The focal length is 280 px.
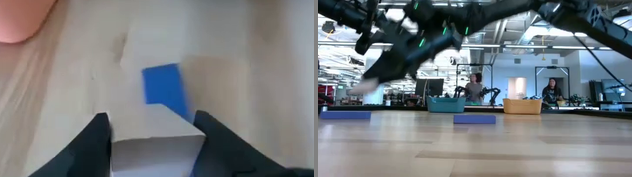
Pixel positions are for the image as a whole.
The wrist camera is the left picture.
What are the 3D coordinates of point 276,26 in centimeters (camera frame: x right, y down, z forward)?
(9.3, -5.0, 24.0)

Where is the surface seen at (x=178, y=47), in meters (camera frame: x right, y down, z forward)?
(0.017, -0.034, 0.235)

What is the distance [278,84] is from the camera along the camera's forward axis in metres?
0.211

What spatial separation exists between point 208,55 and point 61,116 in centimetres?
12.2

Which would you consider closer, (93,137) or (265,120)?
(93,137)

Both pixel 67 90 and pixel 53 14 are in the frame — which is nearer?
pixel 67 90

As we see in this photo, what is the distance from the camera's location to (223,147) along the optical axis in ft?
0.259

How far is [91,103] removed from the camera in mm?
207

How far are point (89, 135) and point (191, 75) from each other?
0.475 ft

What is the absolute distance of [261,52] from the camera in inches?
8.93

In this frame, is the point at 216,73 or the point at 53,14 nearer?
the point at 216,73

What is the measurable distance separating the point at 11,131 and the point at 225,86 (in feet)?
0.530

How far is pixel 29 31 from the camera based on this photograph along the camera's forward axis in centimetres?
23.9

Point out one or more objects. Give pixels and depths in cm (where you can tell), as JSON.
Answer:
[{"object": "dark blue block", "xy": [163, 92]}, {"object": "pale wood block", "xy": [154, 154], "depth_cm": 8.7}, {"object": "table", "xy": [7, 120], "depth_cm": 20.5}]

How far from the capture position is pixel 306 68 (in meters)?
0.217

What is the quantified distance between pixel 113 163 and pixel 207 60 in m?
0.153

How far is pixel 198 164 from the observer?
3.13 inches

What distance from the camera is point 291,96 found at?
205mm
